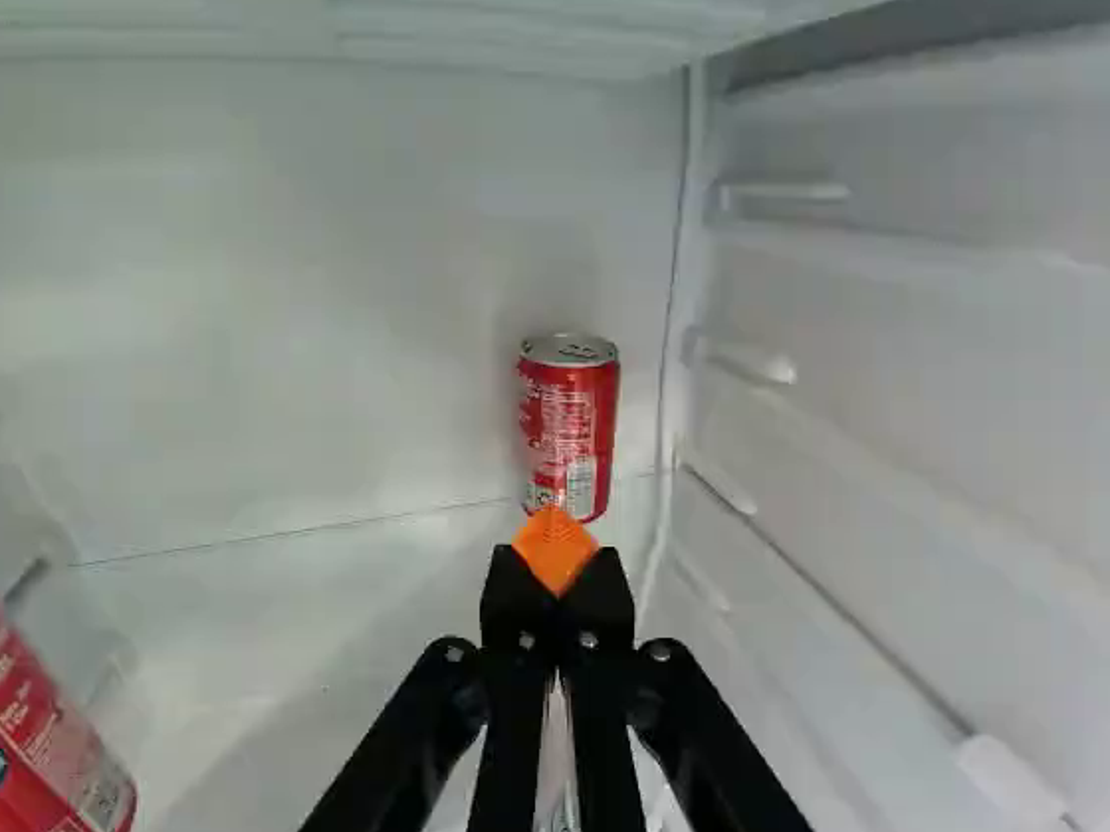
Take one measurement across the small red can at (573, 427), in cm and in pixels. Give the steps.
Physical span ≈ 5.2 cm
Edge pixels: (520, 427), (615, 427)
Span in the image = 615 - 520 = 95 px
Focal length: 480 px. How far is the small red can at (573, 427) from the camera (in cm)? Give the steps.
Depth = focal length * physical span / span in the image = 480 * 5.2 / 95 = 26.3 cm
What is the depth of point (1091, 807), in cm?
14.5
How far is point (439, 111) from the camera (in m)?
0.225
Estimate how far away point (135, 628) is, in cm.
28.6
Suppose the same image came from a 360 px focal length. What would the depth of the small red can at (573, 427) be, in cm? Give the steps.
Depth = focal length * physical span / span in the image = 360 * 5.2 / 95 = 19.7 cm
